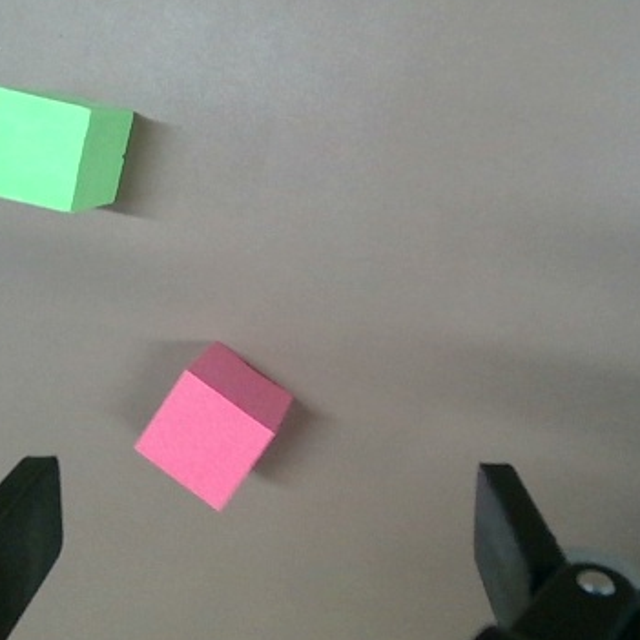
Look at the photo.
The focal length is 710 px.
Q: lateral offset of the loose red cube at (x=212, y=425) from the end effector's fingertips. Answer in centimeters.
Left 4.6 cm

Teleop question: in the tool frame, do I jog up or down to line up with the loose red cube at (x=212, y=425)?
Down

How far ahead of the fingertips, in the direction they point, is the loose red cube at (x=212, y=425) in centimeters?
About 22.3 cm

